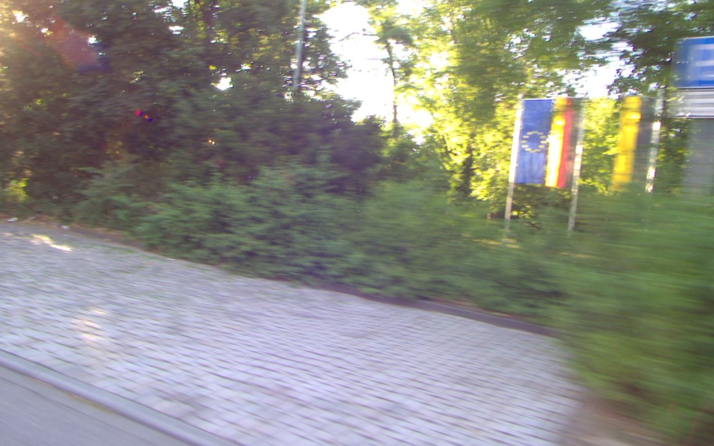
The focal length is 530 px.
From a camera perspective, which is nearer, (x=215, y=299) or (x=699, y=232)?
(x=699, y=232)

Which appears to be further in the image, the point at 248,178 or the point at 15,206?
the point at 15,206

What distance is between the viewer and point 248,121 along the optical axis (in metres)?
11.2

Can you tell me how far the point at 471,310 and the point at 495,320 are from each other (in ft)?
1.44

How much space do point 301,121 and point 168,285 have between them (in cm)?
411

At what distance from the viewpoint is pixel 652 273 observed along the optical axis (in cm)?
421

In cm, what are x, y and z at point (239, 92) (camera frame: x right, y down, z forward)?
(-258, -275, 1140)

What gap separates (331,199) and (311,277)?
143cm

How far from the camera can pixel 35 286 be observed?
672 cm

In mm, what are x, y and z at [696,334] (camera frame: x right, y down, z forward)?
(2346, 745, 3844)

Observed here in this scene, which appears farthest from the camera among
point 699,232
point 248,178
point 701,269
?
point 248,178

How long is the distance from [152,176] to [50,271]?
21.4ft

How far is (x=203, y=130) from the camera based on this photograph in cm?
1121

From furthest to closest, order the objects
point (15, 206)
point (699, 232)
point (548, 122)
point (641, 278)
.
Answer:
1. point (15, 206)
2. point (548, 122)
3. point (641, 278)
4. point (699, 232)

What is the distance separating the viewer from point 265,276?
30.7 feet

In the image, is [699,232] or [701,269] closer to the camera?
[699,232]

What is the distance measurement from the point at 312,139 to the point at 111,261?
4348 mm

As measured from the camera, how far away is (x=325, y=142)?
11539 mm

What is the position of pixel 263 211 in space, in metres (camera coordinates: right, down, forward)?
(-1.71, -0.20, 9.55)

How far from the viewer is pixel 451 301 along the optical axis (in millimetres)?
8060

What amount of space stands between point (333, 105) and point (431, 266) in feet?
15.4

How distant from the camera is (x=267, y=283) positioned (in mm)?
9007

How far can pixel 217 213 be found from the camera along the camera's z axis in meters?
10.7
